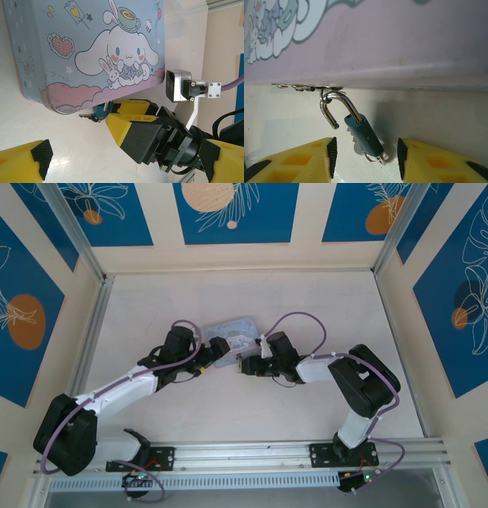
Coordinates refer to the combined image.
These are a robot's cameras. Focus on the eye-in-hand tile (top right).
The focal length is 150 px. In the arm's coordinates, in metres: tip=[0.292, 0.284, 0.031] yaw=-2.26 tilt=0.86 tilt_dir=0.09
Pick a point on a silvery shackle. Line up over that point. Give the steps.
Silvery shackle: at (354, 111)
Where the gripper would land: (368, 145)
Error right in the picture ≈ 0.000 m
Error up in the picture ≈ 0.021 m
Picture right, in the arm's axes = (cos(yaw), sin(yaw)) = (cos(-2.26), sin(-2.26)) = (-0.636, -0.772)
Picture up, in the arm's axes = (-sin(yaw), cos(yaw)) = (0.772, -0.636)
Move = error right × picture right + error up × picture up = 0.000 × (-0.636, -0.772) + 0.021 × (0.772, -0.636) = (0.016, -0.013) m
New position = tip + move = (0.292, 0.284) + (0.016, -0.013) = (0.308, 0.271) m
Length of the move = √(0.016² + (-0.013)²) = 0.021 m
Already lined up (within 0.02 m)? 0.021 ≥ 0.02, so no
